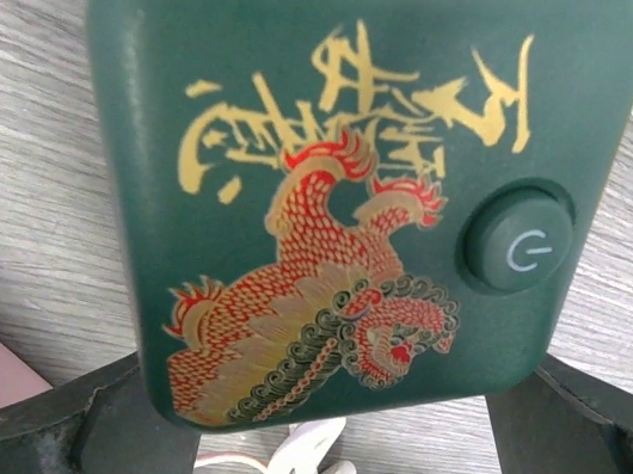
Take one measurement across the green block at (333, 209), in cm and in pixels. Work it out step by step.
True size ≈ 6.1 cm
Endpoints: (121, 209), (595, 209)
Apparent size = 595 - 121 = 474 px
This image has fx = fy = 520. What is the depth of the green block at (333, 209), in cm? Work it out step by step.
Depth = focal length × true size / apparent size = 520 × 6.1 / 474 = 6.7 cm
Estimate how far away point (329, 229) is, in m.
0.064
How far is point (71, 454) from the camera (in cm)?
7.4
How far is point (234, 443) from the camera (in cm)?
19.0
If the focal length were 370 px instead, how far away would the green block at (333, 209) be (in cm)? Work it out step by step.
Depth = focal length × true size / apparent size = 370 × 6.1 / 474 = 4.8 cm
